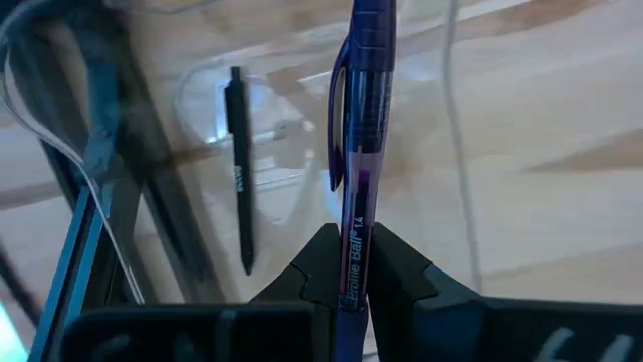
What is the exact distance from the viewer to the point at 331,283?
0.240 ft

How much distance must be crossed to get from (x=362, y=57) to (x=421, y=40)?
15.2 centimetres

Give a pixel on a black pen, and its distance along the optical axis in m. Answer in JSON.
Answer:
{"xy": [241, 172], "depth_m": 0.232}

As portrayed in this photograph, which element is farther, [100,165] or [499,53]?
[499,53]

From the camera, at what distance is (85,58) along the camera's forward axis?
0.197 metres

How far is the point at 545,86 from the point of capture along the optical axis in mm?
207

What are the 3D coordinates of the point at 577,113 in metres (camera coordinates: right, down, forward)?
(0.165, -0.046, 0.210)

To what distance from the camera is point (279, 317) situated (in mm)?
35

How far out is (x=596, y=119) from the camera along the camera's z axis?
0.210 meters

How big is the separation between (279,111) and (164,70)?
3.26 inches

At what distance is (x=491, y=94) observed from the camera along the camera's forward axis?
21.0cm

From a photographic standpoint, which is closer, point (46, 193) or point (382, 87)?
point (382, 87)

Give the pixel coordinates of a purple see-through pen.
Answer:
[358,151]

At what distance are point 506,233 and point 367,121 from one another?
20.3 centimetres

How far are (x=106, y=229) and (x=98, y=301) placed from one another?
0.113 ft

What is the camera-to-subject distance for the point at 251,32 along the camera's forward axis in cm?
21.0

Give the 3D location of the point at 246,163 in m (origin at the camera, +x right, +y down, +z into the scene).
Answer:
(-0.055, -0.014, 0.230)

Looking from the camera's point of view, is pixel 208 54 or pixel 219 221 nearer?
pixel 208 54

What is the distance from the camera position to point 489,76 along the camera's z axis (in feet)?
0.681
